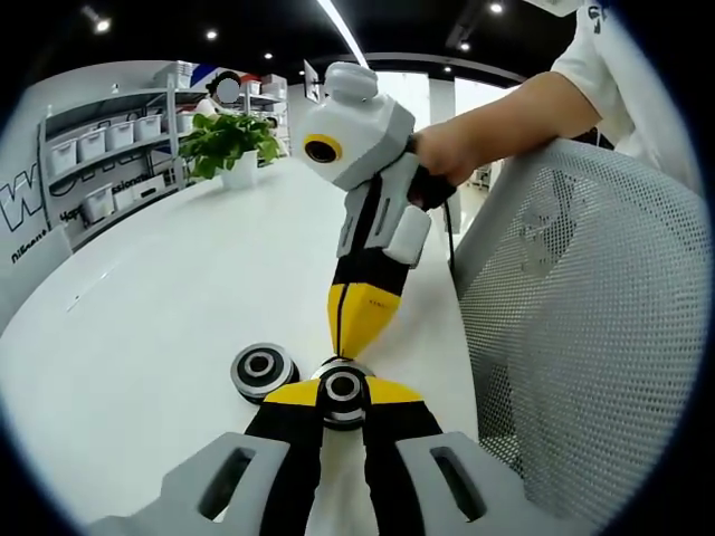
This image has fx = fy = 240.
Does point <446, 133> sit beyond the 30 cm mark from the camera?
no

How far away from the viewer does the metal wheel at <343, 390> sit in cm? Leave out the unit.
12.1

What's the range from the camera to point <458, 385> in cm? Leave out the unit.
13.3

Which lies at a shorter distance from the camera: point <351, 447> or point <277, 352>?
point <351, 447>

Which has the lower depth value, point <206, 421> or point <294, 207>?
point <206, 421>

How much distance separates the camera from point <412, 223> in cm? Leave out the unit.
12.8

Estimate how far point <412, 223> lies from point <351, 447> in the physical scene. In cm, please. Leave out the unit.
13.0

